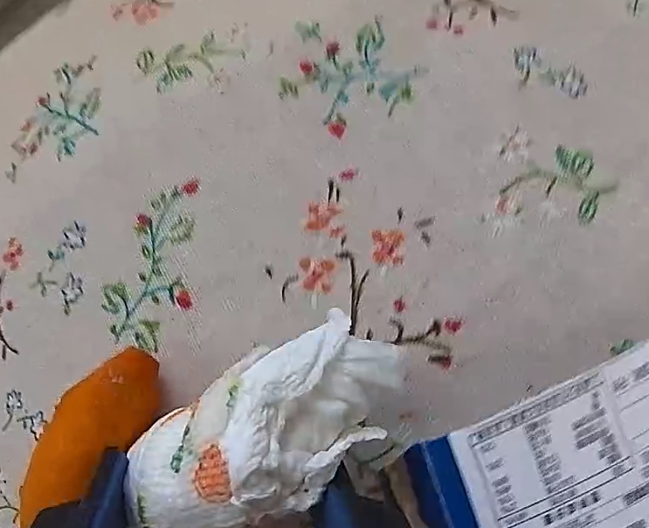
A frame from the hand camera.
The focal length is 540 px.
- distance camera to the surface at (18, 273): 16.7 cm
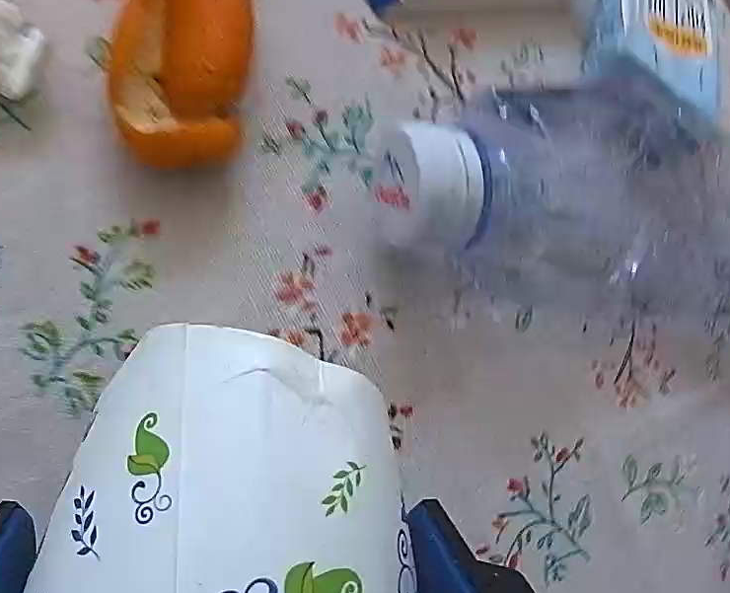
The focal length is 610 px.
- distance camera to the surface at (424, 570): 9.9 cm
